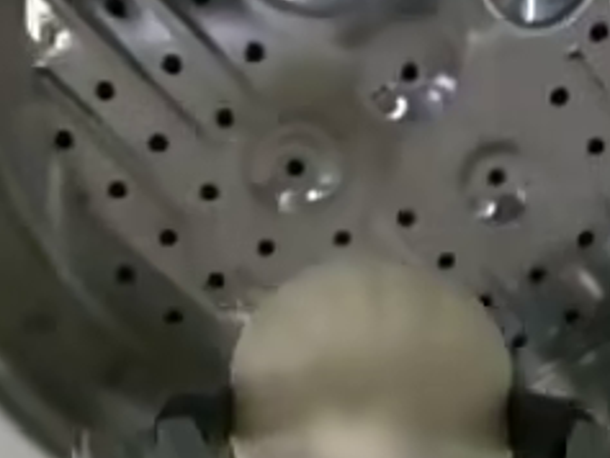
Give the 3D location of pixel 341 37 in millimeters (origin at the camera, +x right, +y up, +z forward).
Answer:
(12, 62, 275)

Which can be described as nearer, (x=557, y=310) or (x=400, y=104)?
(x=400, y=104)

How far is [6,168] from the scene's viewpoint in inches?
11.12

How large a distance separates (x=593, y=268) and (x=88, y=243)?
0.601 ft

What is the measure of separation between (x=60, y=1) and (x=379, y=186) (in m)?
0.120

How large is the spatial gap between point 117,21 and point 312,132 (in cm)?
7.3

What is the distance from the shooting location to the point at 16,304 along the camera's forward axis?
265 mm

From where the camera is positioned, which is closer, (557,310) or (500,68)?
(500,68)

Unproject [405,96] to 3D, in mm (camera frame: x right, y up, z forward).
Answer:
(34, 44, 285)

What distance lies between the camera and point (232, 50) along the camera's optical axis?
0.274 m

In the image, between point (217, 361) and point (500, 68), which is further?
point (217, 361)

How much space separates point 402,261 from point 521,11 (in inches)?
3.75

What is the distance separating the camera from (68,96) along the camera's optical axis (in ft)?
0.911

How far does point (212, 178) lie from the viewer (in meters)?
0.294

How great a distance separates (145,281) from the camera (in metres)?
0.311

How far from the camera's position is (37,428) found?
0.248 meters

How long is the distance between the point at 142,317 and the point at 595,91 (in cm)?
18.0

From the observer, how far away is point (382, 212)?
301 mm

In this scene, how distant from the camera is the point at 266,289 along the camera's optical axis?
0.313 m

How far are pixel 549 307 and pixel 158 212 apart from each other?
5.86 inches

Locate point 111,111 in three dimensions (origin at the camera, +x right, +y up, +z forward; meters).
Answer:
(-0.063, 0.038, 0.281)
